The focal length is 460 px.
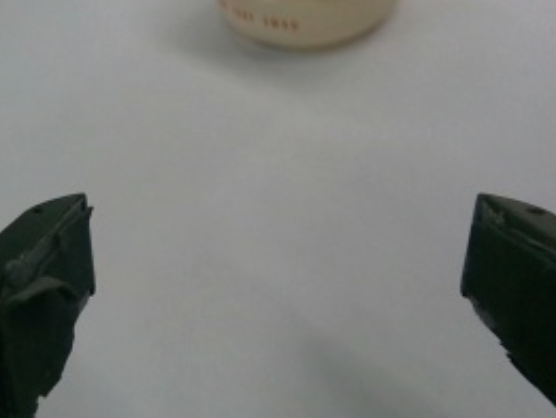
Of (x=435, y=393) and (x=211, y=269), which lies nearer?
(x=435, y=393)

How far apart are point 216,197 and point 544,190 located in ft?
0.41

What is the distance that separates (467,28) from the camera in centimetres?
24.1

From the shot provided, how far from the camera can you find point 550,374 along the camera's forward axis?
7.7cm

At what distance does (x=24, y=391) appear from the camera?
2.64 inches

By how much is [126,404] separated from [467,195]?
0.469 feet

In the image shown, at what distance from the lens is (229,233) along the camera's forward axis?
18.0cm

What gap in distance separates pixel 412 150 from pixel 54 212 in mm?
152

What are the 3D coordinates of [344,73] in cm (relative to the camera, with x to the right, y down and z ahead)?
(3.2, -6.6, 22.9)

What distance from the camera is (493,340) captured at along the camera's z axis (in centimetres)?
15.2

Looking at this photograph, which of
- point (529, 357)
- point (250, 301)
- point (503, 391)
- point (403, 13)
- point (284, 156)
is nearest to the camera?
point (529, 357)

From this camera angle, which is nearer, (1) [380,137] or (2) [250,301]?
(2) [250,301]

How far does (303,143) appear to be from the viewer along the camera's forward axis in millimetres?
205

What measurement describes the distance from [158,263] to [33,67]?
0.17 meters

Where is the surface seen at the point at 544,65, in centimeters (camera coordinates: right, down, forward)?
(12.0, -6.6, 22.1)

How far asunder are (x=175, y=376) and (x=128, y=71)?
0.556 feet

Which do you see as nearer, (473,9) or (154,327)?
(154,327)

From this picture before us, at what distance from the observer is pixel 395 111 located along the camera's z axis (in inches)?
8.31

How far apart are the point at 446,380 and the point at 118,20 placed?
263 millimetres

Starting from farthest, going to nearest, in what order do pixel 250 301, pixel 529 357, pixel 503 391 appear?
1. pixel 250 301
2. pixel 503 391
3. pixel 529 357

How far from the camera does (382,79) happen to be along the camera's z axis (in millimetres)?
224

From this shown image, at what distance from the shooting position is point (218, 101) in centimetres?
22.6

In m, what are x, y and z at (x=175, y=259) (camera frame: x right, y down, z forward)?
(-0.040, 0.019, 0.176)
